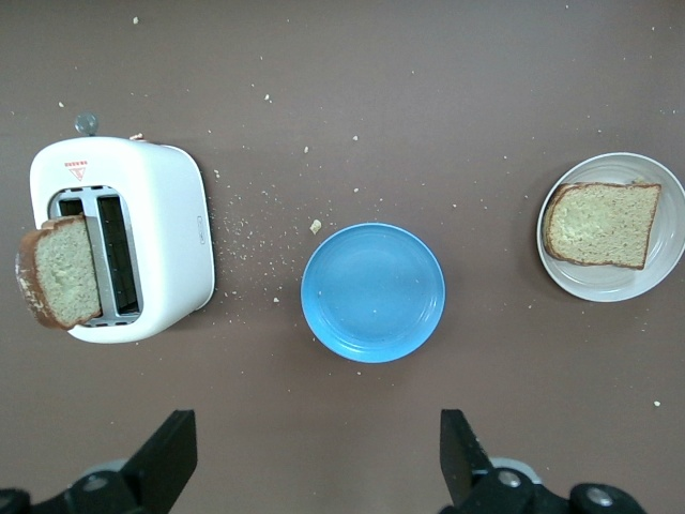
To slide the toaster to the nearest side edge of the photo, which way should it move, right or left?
left
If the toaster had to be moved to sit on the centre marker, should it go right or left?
right
